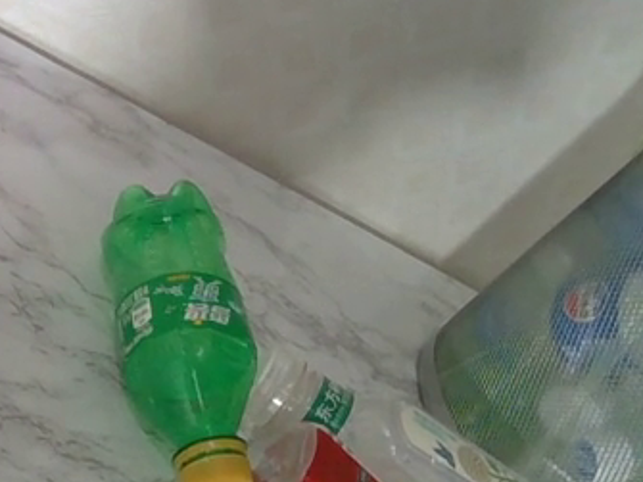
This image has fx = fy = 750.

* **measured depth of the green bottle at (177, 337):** 309 millimeters
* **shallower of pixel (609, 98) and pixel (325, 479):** Pixel (325, 479)
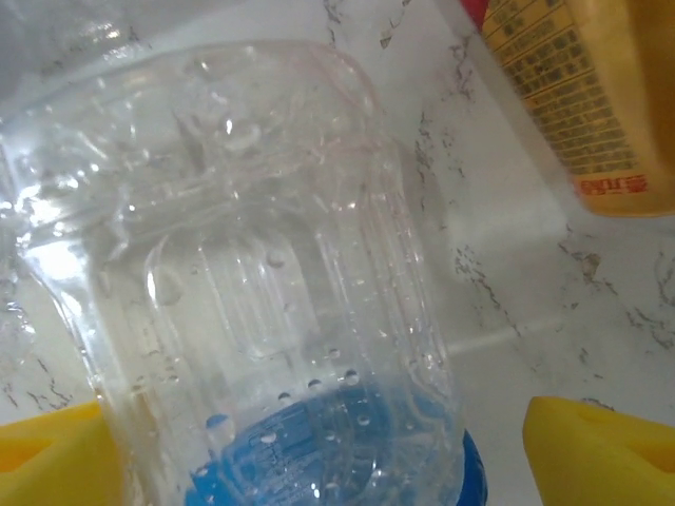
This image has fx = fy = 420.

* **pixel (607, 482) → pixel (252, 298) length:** 80 millimeters
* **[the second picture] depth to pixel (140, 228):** 100 millimeters
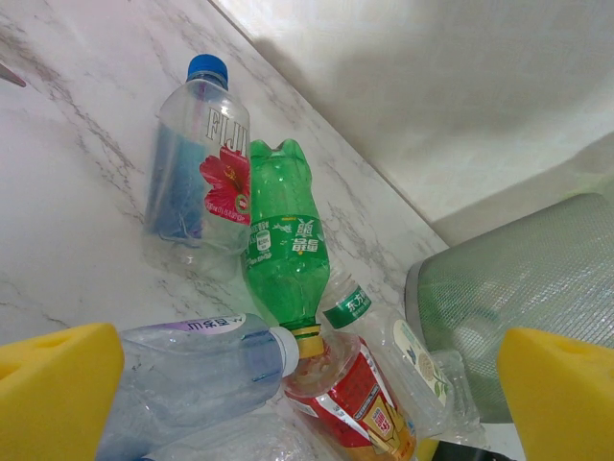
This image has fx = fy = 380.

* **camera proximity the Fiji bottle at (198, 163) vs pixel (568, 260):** The Fiji bottle at (198, 163)
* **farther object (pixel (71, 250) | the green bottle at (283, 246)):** The green bottle at (283, 246)
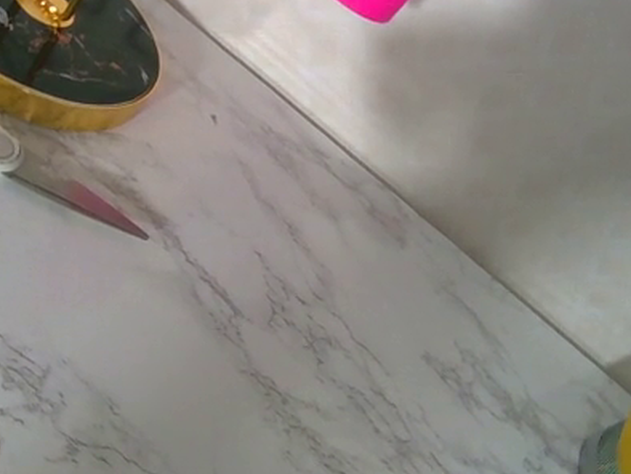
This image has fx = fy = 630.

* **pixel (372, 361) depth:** 417 millimeters
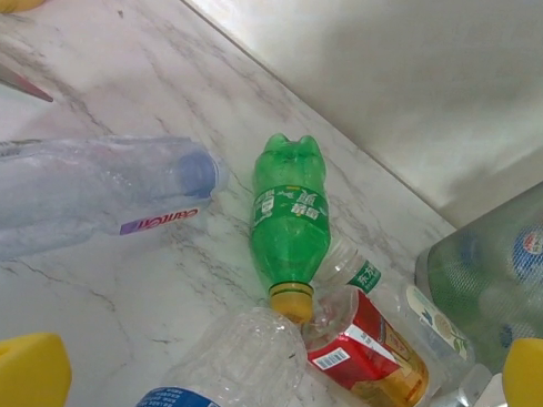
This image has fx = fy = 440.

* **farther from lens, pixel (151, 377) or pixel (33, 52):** Pixel (33, 52)
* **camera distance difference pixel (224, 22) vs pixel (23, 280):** 268 millimeters
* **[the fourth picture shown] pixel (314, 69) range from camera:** 522 millimeters
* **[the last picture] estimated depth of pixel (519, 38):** 474 millimeters
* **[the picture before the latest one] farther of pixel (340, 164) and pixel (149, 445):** Pixel (340, 164)
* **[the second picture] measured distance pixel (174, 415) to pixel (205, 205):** 52 millimeters
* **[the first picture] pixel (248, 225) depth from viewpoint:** 518 millimeters
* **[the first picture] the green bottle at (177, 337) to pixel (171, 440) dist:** 44 millimeters
